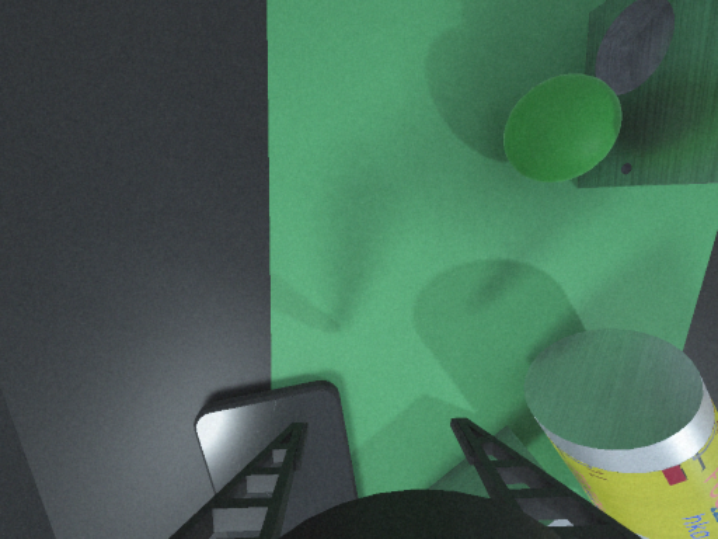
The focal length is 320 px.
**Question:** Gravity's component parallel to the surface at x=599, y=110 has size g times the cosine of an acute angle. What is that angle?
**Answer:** 81°

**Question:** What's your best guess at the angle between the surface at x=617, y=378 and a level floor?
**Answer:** 90°

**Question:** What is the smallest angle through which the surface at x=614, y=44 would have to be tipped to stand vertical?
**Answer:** 63°

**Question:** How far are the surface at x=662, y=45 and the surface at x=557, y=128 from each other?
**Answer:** 71 mm

